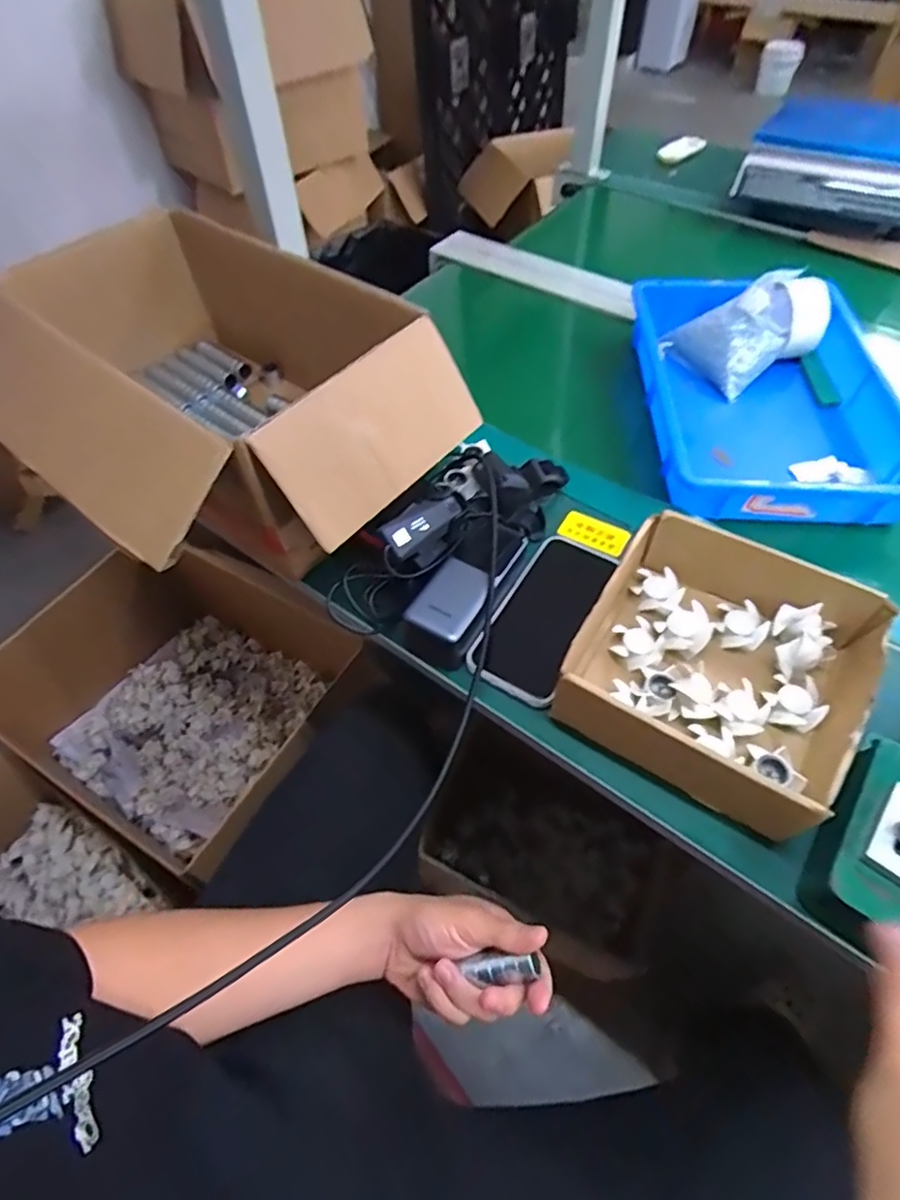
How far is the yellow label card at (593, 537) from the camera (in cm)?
59.4
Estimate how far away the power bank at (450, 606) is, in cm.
49.7
